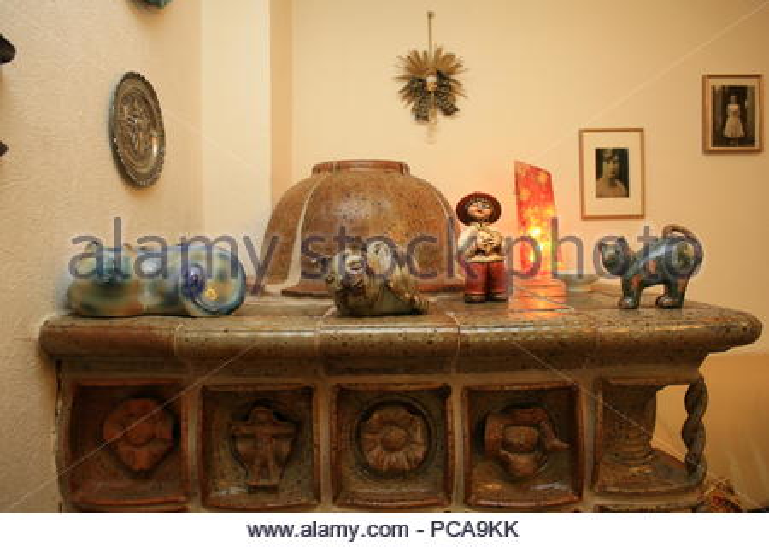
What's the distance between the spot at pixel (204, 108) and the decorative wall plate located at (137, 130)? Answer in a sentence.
A straight line from the spot at pixel (204, 108) to the decorative wall plate located at (137, 130) would be 32.7 cm long.
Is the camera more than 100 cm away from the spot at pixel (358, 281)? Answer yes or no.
no
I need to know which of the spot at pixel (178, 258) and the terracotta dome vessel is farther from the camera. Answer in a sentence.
Comparing how far the spot at pixel (178, 258) and the terracotta dome vessel are from the camera, the farther is the terracotta dome vessel.
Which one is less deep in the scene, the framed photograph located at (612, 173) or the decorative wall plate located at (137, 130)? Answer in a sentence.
Depth-wise, of the framed photograph located at (612, 173) and the decorative wall plate located at (137, 130), the nearer is the decorative wall plate.
